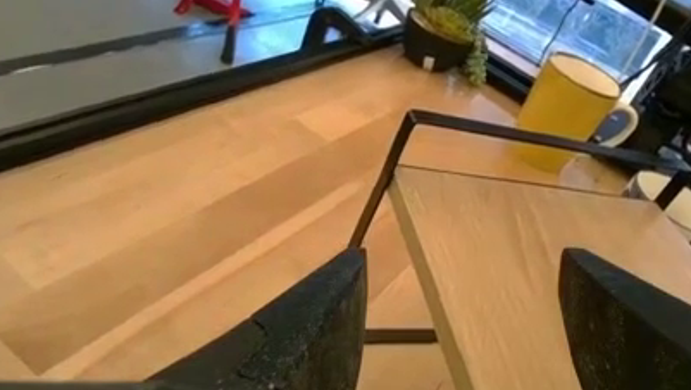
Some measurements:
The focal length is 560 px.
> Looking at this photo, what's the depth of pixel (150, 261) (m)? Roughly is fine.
That's 0.38 m.
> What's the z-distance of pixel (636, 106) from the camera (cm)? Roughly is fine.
Around 72 cm.
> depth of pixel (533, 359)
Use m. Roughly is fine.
0.22 m.
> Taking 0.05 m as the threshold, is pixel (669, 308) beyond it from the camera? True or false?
True
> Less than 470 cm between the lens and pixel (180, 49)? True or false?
True
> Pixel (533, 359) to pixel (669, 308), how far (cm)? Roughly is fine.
About 16 cm apart.
